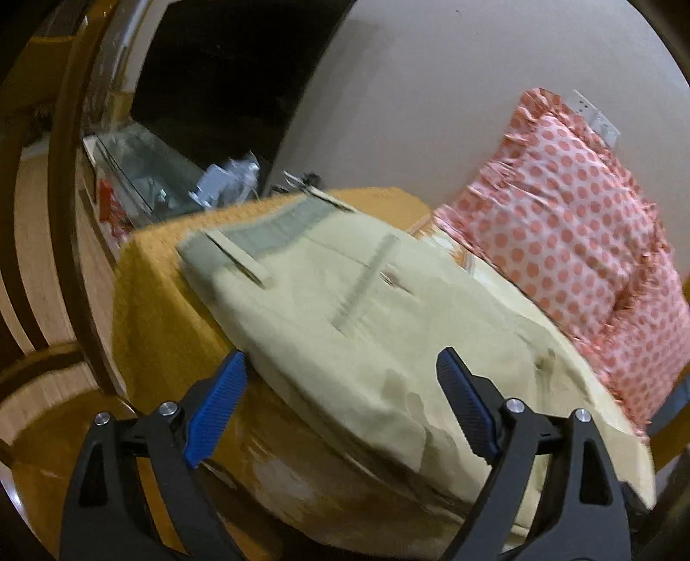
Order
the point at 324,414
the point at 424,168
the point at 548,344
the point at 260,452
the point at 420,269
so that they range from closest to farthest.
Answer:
the point at 324,414 → the point at 260,452 → the point at 420,269 → the point at 548,344 → the point at 424,168

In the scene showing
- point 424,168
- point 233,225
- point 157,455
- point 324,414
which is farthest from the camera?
point 424,168

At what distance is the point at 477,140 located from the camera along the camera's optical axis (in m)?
0.506

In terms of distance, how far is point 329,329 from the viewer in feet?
0.422

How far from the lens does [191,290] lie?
0.127 m

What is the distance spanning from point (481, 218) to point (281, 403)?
1.640 ft

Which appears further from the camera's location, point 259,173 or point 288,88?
point 259,173

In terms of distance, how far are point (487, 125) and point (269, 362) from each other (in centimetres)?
66.1

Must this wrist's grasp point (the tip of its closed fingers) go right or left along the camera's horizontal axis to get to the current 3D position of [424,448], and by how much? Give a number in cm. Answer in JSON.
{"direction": "right", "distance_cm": 3.4}

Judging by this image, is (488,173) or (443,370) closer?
(443,370)

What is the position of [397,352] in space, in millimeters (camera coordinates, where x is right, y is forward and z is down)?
(29, 140, 39)

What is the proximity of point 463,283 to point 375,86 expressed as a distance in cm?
61.6

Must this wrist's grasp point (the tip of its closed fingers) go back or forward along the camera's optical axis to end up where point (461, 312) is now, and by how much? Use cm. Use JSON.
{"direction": "forward", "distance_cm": 6.1}

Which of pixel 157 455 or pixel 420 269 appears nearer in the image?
pixel 157 455

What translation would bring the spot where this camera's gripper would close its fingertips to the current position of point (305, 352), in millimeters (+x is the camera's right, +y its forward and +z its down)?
(-16, -24, -5)

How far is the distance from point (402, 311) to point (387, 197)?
342 mm

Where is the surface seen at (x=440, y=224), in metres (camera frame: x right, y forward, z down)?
(0.182, 0.475, -0.109)

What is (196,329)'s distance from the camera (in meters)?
0.117

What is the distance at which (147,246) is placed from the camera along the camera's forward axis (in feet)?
0.444

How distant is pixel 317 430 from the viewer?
9.9 centimetres

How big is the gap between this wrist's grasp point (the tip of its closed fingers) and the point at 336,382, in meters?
0.029

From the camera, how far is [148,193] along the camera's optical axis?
2.238ft

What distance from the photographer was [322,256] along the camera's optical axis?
0.587 feet

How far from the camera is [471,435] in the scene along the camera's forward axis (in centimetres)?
7.0

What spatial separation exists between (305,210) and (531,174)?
47.5 centimetres

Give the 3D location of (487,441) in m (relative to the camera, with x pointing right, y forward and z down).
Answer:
(0.042, 0.059, 0.046)

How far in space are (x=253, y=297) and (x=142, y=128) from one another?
1515 millimetres
